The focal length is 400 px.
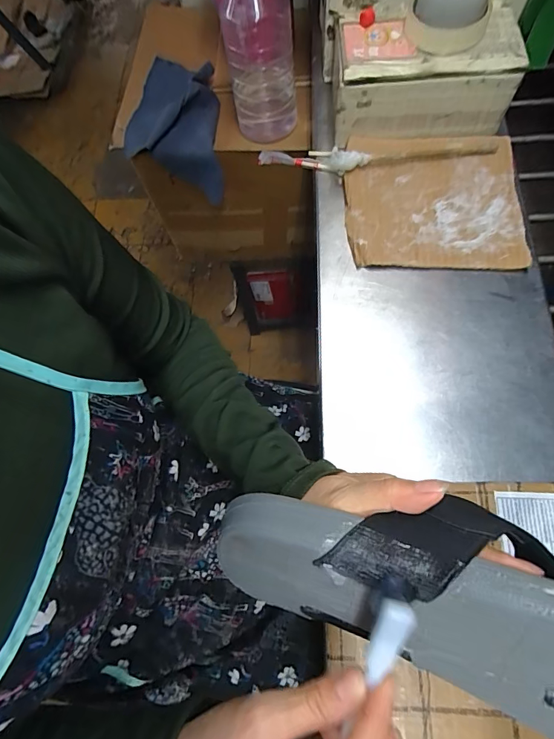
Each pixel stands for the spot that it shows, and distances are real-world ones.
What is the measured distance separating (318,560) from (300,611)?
0.051m

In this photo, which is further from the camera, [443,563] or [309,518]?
[309,518]

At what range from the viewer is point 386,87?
0.427m

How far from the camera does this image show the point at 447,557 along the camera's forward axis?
0.193 meters

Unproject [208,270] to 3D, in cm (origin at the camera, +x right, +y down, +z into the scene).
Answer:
(-24.1, -35.1, 142.7)

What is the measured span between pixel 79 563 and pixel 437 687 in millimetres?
285

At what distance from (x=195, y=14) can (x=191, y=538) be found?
0.870 meters

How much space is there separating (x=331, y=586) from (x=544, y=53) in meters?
0.712

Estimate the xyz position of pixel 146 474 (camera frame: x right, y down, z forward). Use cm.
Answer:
(-8.7, 7.0, 26.7)

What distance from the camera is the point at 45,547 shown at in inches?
7.97

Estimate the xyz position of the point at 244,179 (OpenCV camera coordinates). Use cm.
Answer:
(-5.5, -32.4, 68.7)

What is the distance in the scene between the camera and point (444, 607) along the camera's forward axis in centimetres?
19.2

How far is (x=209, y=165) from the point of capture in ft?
2.100

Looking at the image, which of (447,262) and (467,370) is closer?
(467,370)

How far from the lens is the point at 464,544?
19.5cm

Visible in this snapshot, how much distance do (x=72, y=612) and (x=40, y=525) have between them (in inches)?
2.26

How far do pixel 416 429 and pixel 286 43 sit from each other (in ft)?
1.737

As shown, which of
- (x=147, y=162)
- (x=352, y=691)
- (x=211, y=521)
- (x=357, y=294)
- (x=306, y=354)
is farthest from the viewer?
(x=306, y=354)

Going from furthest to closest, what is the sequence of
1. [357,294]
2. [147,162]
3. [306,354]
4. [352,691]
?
[306,354]
[147,162]
[357,294]
[352,691]

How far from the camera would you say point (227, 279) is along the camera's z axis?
1430mm

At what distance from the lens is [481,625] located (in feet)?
0.611

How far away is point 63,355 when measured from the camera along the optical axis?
21.3 centimetres

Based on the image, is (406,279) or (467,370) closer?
(467,370)
